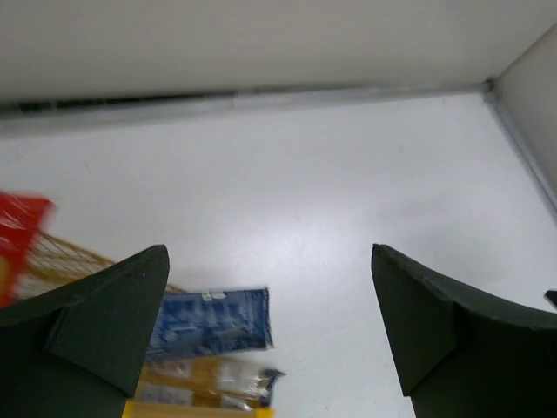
From the viewpoint of this photo, the red bag @ (22,212) is 25 cm away.
For alignment with the red bag @ (22,212), the direction of travel is left.
